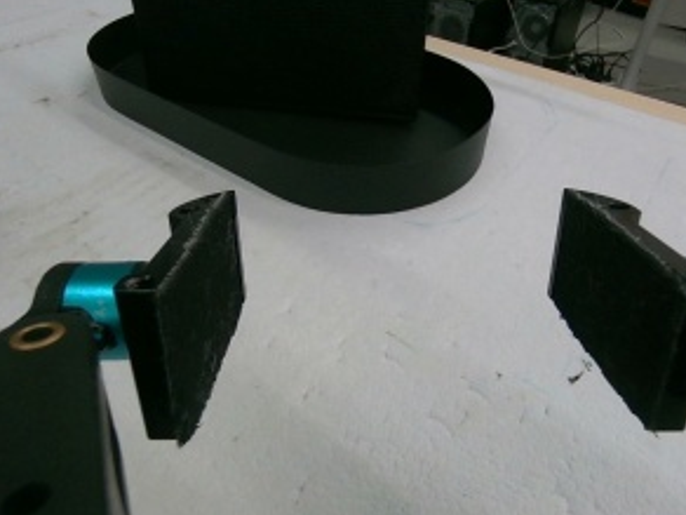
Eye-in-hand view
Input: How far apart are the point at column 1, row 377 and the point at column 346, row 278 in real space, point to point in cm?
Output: approximately 17.2 centimeters
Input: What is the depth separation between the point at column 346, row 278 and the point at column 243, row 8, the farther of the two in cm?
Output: approximately 7.9 centimeters
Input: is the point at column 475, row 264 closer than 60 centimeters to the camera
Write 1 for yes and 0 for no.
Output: 1
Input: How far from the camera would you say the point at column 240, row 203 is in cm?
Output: approximately 27.1 centimeters
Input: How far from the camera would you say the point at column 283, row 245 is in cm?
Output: approximately 24.7 centimeters
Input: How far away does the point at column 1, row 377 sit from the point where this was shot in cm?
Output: approximately 6.4 centimeters
